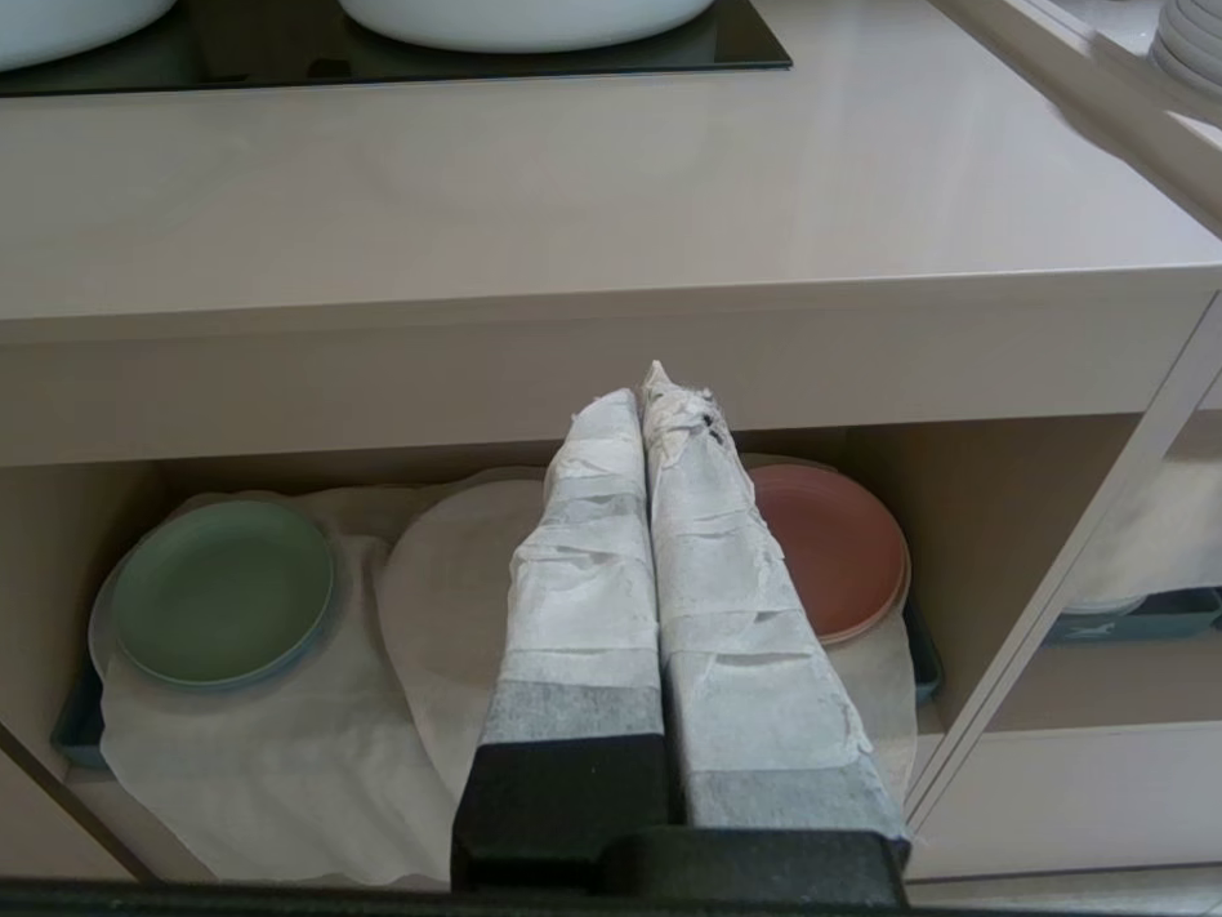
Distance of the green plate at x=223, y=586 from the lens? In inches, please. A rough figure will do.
~31 in

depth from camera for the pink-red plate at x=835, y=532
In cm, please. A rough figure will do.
~75 cm

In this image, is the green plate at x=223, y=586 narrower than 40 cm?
yes

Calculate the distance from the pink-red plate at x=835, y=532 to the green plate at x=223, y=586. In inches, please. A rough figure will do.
~22 in

